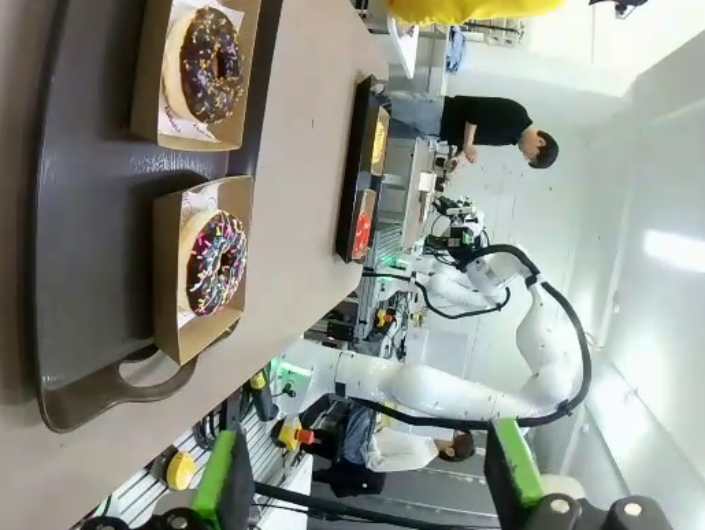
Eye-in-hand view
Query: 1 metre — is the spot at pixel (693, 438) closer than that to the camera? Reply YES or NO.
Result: NO
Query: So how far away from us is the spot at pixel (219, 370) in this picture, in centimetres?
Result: ~54.7 centimetres
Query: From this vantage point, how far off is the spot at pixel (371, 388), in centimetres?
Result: ~116.4 centimetres
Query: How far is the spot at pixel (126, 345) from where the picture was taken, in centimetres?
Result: ~36.2 centimetres
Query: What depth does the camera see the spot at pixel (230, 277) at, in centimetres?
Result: ~44.0 centimetres
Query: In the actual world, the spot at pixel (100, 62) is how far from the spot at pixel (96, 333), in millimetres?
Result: ~188 millimetres
